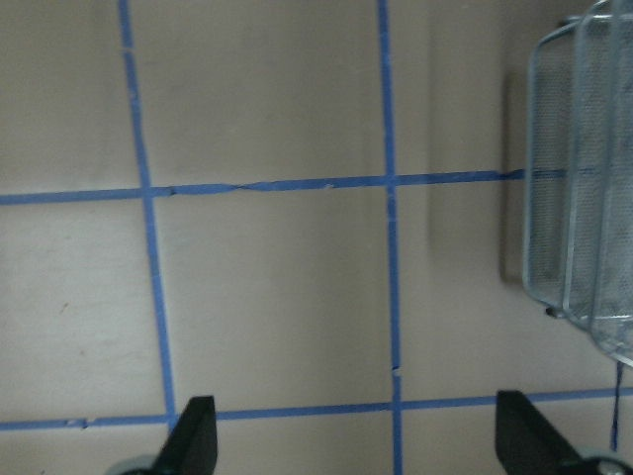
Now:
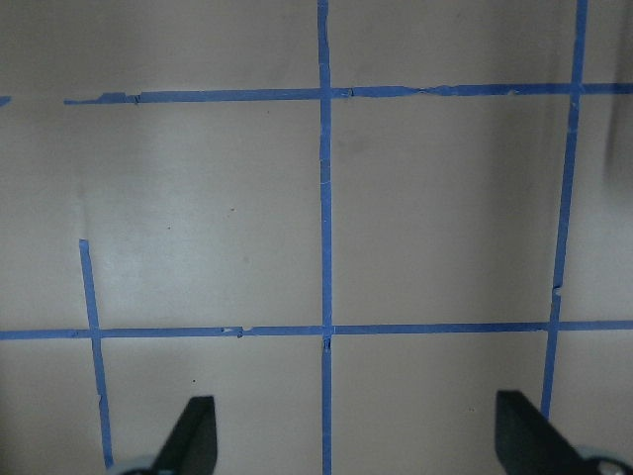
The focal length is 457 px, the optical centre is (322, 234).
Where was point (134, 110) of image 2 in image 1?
out of view
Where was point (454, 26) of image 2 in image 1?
[266, 125]
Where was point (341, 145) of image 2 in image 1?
[167, 241]
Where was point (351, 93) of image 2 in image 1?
[172, 191]
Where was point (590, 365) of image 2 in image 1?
[437, 442]
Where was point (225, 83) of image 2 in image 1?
[47, 186]
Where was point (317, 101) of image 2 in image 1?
[140, 200]
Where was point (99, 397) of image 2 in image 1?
out of view
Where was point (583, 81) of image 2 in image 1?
[396, 173]
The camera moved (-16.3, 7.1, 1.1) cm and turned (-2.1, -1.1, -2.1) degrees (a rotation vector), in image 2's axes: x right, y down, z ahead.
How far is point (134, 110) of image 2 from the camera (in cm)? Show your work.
Match in image 1: out of view, so can't triangulate
Depth ≈ 43.8 cm
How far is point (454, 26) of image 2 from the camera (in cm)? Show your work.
Match in image 1: (266, 125)
Lens distortion: small
Corrected for the turn = (266, 125) rotated by (2.1, 1.1, 2.1) degrees = (279, 106)
Disparity in x = 279 − 454 = -175 px
Pixels from centre = 279 − 322 = -43 px
Depth = (focal length × move right − pixels from centre × move ahead) ÷ disparity = (457 × (-16.3) − (-43) × 1.1) ÷ (-175) = (-7449.1 − (-47.3)) ÷ (-175) = -7401.8 ÷ (-175) = 42.3 cm
